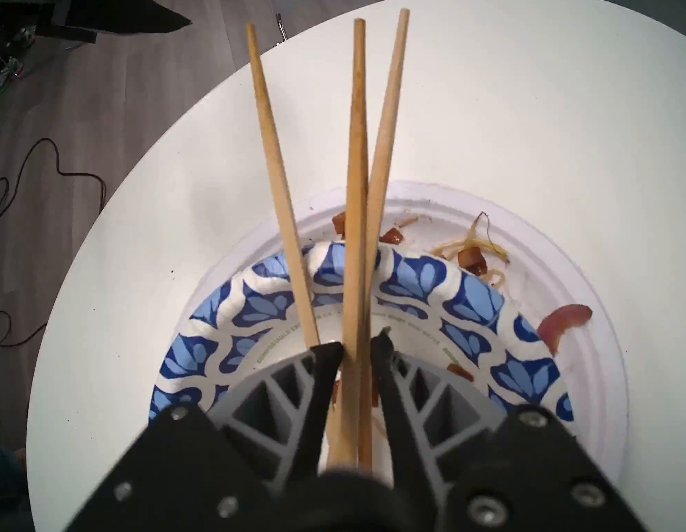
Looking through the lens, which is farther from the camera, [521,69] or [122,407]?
[521,69]

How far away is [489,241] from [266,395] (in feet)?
0.540

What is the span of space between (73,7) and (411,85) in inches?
9.38

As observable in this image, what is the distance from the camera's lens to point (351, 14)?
295mm

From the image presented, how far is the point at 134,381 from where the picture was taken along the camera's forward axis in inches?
8.27

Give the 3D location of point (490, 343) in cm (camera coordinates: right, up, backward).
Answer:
(5.9, -3.1, -13.0)

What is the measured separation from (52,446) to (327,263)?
248mm

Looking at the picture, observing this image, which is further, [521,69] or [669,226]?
[521,69]

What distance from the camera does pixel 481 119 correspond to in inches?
9.64

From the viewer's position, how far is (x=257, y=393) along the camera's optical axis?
8.9cm

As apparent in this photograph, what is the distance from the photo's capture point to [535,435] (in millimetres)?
65

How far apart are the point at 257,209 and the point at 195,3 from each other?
6.270 ft

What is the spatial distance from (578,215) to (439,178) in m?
0.100

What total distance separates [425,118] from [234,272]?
18.0 centimetres

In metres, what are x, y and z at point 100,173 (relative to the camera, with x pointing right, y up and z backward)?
(-0.948, 0.358, -1.218)

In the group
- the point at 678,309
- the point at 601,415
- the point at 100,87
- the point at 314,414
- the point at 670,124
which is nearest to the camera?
the point at 314,414

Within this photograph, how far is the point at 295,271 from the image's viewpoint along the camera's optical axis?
0.434 ft

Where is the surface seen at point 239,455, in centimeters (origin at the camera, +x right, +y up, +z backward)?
(-2.1, -3.8, -6.5)

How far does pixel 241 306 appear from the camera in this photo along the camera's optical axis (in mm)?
140

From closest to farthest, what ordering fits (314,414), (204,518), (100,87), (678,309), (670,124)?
(204,518) < (314,414) < (678,309) < (670,124) < (100,87)

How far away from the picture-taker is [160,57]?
137.6 cm

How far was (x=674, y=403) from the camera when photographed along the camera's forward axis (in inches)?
6.71

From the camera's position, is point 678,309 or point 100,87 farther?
point 100,87
